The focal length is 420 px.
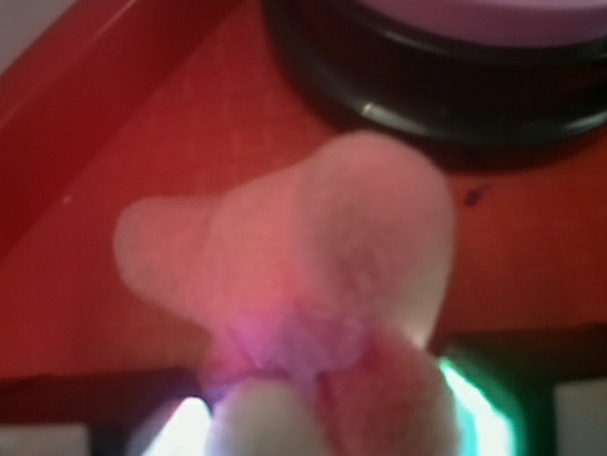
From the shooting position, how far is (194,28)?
0.095 m

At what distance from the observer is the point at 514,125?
2.96 inches

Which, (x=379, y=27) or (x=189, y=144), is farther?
(x=189, y=144)

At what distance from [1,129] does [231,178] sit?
4.3 centimetres

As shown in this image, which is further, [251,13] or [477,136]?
[251,13]

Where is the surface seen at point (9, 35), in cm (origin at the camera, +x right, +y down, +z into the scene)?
(-5.7, -3.7, 7.8)

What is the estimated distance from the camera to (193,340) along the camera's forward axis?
0.237ft

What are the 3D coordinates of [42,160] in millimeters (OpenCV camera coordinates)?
(-52, -14, 82)

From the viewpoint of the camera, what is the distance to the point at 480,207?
81mm

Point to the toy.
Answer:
(315, 320)

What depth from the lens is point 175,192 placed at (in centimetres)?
8.5

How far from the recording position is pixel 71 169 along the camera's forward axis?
0.284ft

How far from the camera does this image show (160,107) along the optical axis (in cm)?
9.2

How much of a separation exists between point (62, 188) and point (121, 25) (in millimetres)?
35

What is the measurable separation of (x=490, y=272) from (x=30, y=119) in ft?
0.302

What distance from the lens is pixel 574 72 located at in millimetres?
67

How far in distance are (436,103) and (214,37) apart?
0.180 ft
